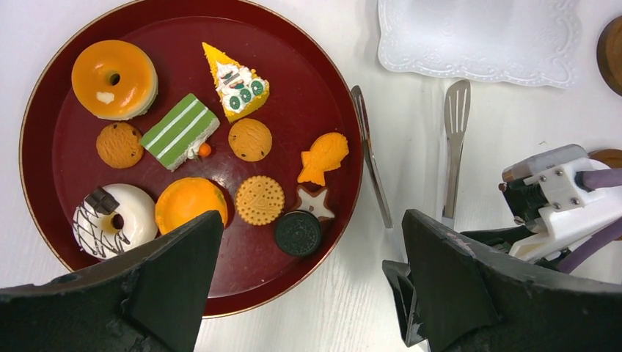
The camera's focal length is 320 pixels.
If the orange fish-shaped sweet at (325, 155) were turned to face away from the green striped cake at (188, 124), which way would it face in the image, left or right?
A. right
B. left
A. right
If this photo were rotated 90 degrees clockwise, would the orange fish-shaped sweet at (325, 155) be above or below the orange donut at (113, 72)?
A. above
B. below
B. below
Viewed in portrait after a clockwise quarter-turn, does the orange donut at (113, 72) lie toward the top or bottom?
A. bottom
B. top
B. top
